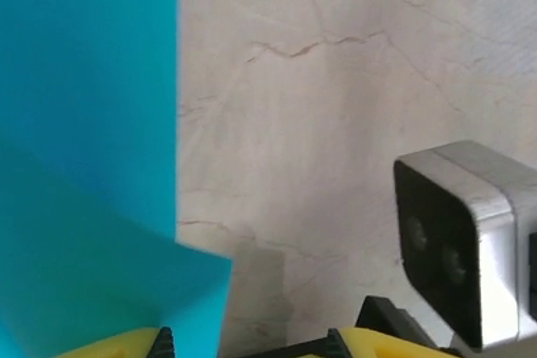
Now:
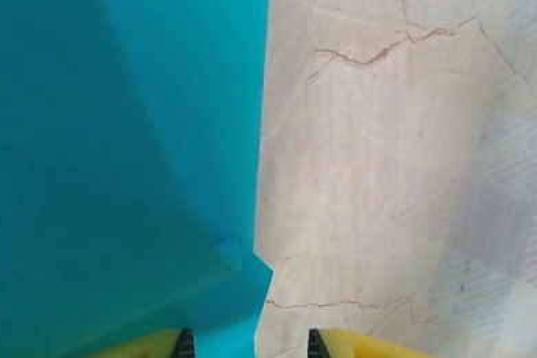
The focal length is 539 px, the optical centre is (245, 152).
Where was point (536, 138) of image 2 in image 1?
[456, 139]
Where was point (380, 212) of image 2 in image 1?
[312, 175]
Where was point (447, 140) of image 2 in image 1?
[367, 126]
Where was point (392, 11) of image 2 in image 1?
[310, 20]
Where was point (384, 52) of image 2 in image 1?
[306, 49]
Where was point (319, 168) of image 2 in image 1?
[258, 129]
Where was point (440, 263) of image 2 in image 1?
[372, 232]
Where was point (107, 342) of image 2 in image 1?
moved
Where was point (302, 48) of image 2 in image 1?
[242, 39]
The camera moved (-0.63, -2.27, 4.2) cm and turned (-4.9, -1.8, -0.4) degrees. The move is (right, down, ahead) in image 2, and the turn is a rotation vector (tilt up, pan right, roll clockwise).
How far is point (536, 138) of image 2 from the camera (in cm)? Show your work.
Same point in image 1: (456, 139)
Lens distortion: small
Without the rotation = (456, 139) rotated by (4.9, 1.8, 0.4) degrees = (477, 94)
Disparity in x = 477 − 536 = -59 px
Pixels from centre = 477 − 245 = 232 px
Depth = (focal length × move right − pixels from centre × move ahead) ÷ disparity = (539 × (-0.63) − 232 × 4.2) ÷ (-59) = (-339.57 − 974.4) ÷ (-59) = -1313.97 ÷ (-59) = 22.3 cm
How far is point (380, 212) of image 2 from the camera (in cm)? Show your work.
Same point in image 1: (312, 175)
Lens distortion: small
Without the rotation = (312, 175) rotated by (4.9, 1.8, 0.4) degrees = (329, 129)
Disparity in y = 129 − 212 = -83 px
Pixels from centre = 129 − 152 = -23 px
Depth = (focal length × move down − pixels from centre × move ahead) ÷ disparity = (539 × (-2.27) − (-23) × 4.2) ÷ (-83) = (-1223.53 − (-96.6)) ÷ (-83) = -1126.93 ÷ (-83) = 13.6 cm
